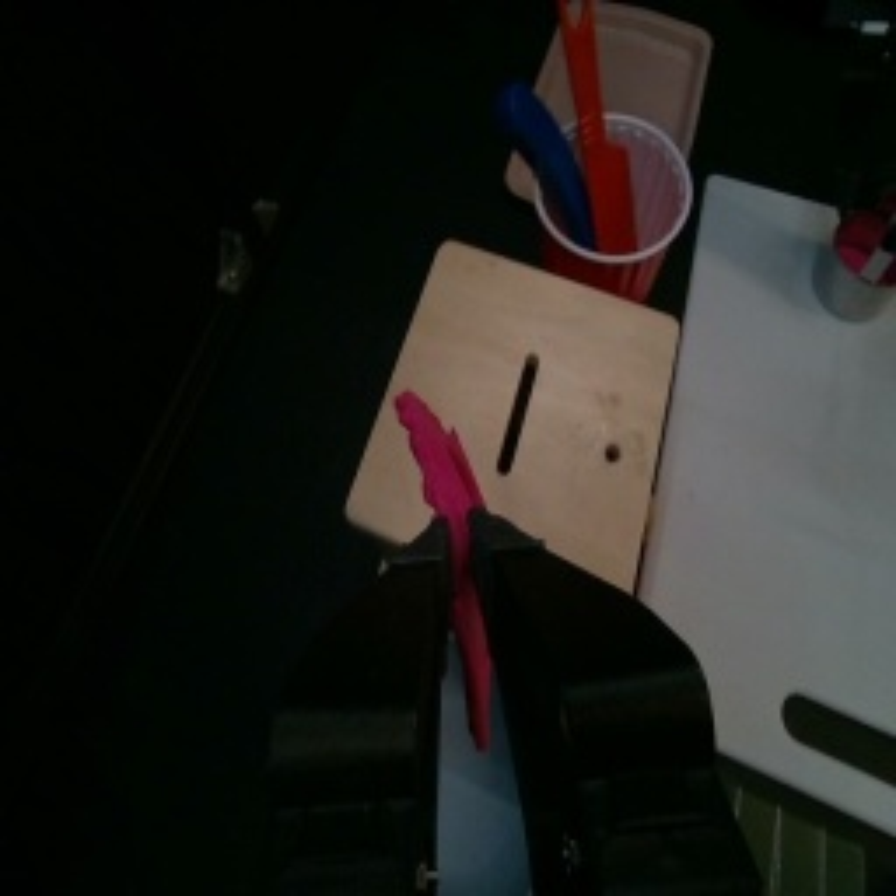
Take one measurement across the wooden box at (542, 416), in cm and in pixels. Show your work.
True size ≈ 15.5 cm
Edge pixels: (389, 384), (660, 441)
Size in pixels = √((660 − 389)² + (441 − 384)²) = 277 px
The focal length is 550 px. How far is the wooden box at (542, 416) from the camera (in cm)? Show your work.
Depth = focal length × true size ÷ size in pixels = 550 × 15.5 ÷ 277 = 30.8 cm
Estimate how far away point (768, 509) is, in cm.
39.0
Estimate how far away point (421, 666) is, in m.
0.08
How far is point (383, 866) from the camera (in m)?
0.07
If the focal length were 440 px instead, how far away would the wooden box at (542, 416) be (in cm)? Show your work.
Depth = focal length × true size ÷ size in pixels = 440 × 15.5 ÷ 277 = 24.6 cm
